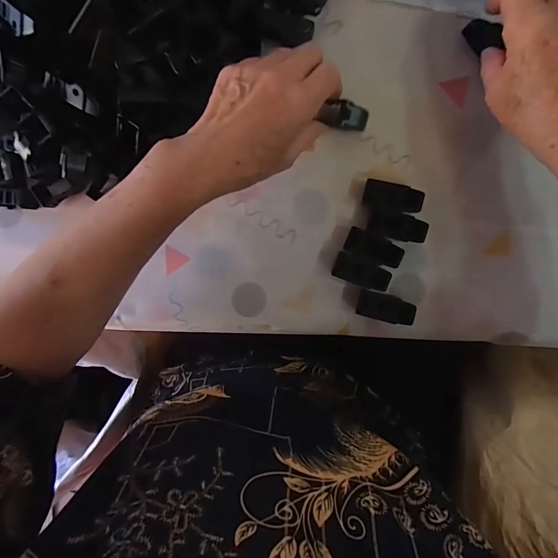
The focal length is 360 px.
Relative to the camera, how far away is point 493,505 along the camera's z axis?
0.344m

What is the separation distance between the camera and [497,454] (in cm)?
37.0

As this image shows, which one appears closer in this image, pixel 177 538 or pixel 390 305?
pixel 177 538

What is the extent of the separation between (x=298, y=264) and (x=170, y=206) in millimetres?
132

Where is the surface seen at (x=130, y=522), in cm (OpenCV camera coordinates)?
(-8.1, 13.3, 21.1)

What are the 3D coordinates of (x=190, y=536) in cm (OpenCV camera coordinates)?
(-4.9, 14.2, 21.3)

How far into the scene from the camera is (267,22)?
298 millimetres

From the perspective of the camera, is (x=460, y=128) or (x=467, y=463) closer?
(x=460, y=128)

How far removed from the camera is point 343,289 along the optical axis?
0.336 metres

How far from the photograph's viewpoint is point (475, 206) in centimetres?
31.6

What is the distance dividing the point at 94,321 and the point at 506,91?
34.7cm

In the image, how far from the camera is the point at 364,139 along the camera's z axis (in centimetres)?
31.6

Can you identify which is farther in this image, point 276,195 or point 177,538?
point 276,195

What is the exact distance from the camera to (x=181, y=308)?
0.348 meters

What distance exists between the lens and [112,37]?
0.269 metres

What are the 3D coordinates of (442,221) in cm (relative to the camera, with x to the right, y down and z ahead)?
(14.8, -5.3, 31.9)

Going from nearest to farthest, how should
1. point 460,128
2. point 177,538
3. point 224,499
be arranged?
point 177,538 < point 224,499 < point 460,128

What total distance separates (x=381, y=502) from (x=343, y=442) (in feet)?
0.183

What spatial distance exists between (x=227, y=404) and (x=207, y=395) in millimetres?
23

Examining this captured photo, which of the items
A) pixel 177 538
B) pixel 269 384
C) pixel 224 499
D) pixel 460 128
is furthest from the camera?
pixel 269 384

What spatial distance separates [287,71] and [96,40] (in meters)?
0.153

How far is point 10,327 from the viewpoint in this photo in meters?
0.235

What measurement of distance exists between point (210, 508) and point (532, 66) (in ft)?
1.136
